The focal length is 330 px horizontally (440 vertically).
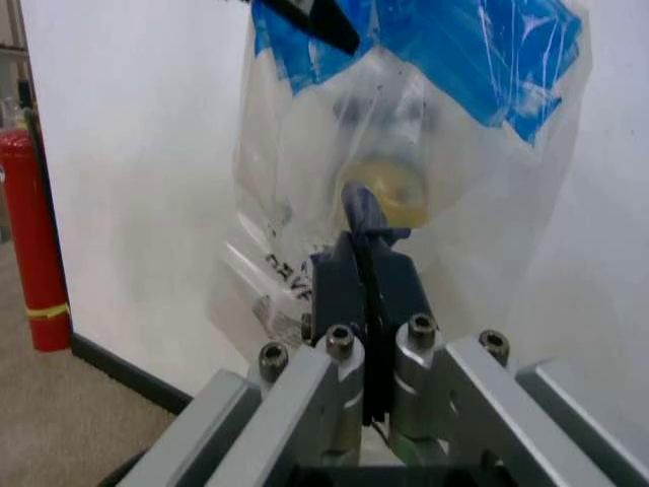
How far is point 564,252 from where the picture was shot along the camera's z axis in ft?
1.182

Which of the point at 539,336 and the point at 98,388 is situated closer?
the point at 539,336

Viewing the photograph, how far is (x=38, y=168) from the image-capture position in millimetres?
769

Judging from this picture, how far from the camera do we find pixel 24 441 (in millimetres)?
638

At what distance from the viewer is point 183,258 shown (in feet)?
2.014

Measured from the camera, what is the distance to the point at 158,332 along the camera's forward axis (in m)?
0.686

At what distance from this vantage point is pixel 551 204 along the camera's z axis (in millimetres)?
357

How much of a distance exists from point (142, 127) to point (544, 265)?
0.645 m

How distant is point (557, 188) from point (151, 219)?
0.645 meters

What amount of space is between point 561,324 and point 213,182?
509mm

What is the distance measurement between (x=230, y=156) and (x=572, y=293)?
0.476m

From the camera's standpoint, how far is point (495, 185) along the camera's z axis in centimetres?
37.7

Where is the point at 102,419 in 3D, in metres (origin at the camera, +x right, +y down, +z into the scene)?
(-0.463, 0.282, 0.696)

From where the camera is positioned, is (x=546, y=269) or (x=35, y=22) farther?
(x=35, y=22)

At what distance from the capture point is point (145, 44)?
0.557 metres

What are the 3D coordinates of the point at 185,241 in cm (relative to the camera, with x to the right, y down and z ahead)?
(-24.8, -0.2, 60.4)

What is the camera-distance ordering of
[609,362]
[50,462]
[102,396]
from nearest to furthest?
[609,362]
[50,462]
[102,396]
